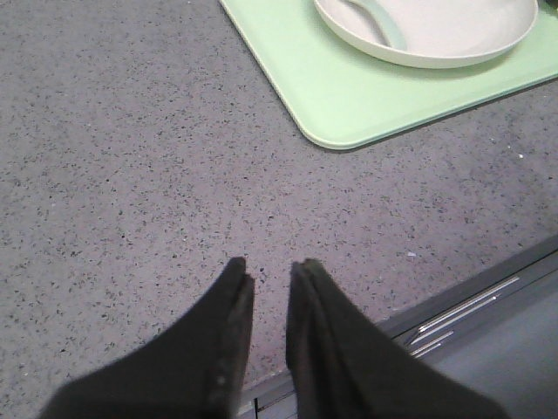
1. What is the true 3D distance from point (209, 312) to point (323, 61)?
Somewhere around 35.6 cm.
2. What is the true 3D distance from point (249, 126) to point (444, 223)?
Somewhere around 17.2 cm.
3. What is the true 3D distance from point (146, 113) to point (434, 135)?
Somewhere around 24.5 cm.
